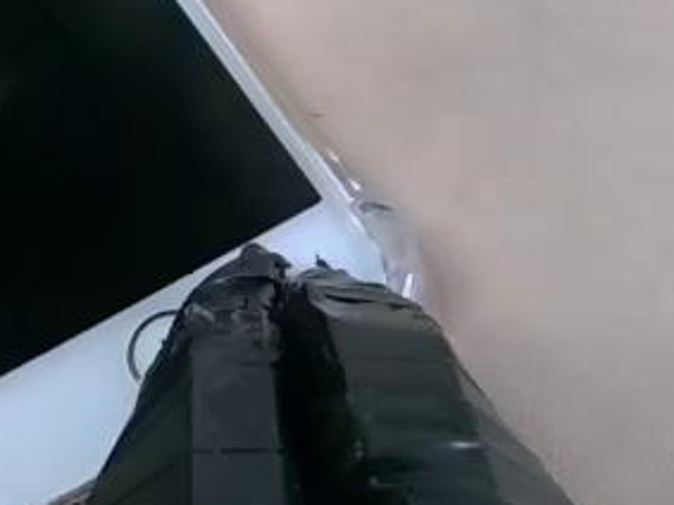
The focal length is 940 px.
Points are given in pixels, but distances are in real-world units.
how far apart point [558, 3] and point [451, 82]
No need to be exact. They're about 2 centimetres apart.
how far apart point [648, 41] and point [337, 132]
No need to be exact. They're about 4 centimetres apart.
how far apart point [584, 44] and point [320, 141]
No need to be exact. They're about 4 centimetres apart.
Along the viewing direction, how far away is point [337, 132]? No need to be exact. About 12 centimetres.
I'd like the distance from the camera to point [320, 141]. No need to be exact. Maybe 12 centimetres.
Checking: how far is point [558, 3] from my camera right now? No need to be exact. I'd estimate 13 centimetres.
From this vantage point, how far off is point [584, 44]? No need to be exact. Looks like 13 centimetres.
